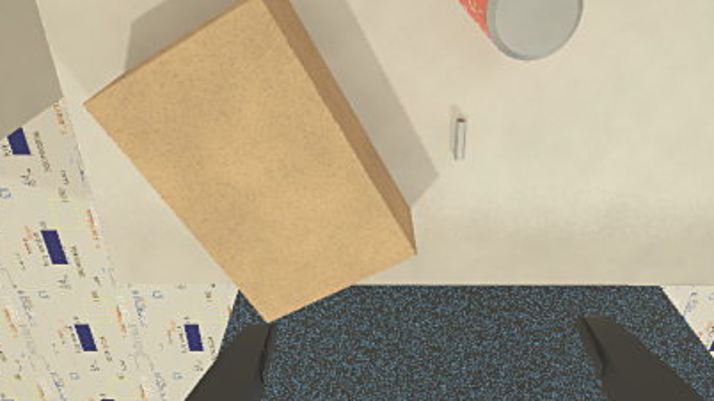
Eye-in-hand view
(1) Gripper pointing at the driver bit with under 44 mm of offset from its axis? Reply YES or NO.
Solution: NO
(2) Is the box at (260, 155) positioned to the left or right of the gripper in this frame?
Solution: left
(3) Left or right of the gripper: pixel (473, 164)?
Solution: right
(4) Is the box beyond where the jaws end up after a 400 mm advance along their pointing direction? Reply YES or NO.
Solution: NO
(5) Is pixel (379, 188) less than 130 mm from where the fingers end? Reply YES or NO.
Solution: NO
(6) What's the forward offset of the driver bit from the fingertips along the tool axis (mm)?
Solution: 336 mm
